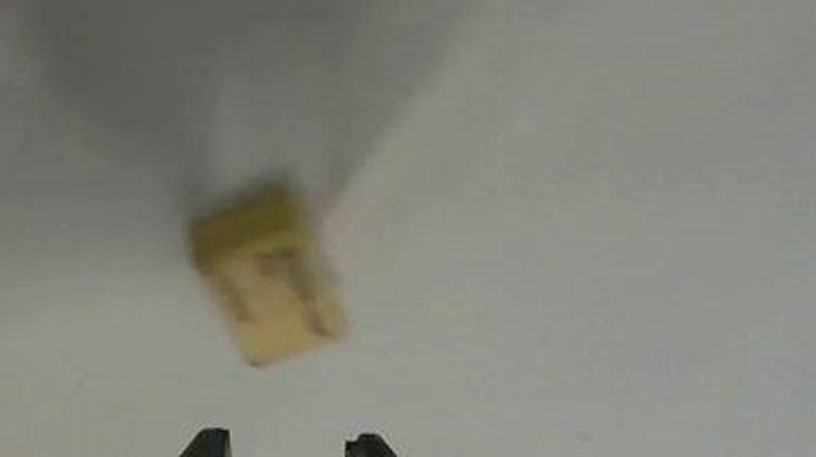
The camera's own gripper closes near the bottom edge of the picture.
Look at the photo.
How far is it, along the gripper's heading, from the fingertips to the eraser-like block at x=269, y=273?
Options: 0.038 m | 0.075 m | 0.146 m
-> 0.038 m
